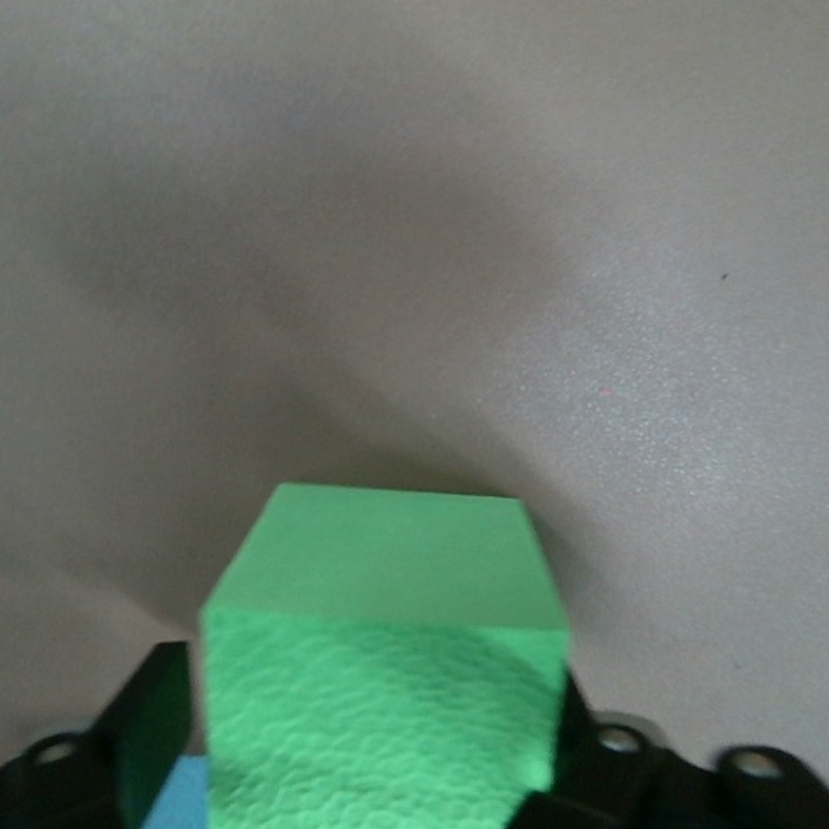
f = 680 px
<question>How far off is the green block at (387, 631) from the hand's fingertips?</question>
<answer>67 millimetres.</answer>
